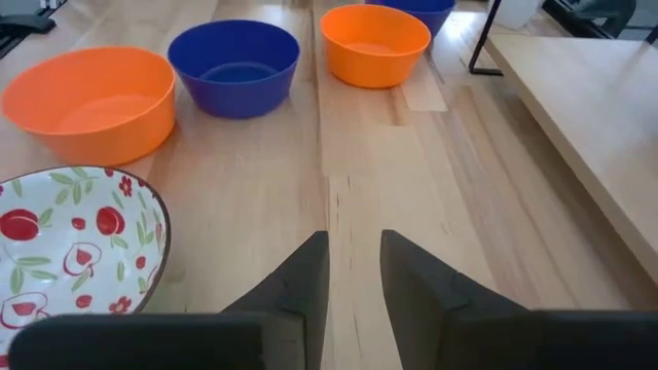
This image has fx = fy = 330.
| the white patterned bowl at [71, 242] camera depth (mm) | 199 |
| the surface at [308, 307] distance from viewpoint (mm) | 60 |
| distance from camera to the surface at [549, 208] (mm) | 267 |
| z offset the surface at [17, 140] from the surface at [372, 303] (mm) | 68 |
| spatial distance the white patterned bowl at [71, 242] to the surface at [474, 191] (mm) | 284 |
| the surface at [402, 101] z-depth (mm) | 347 |
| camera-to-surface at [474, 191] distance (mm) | 272 |
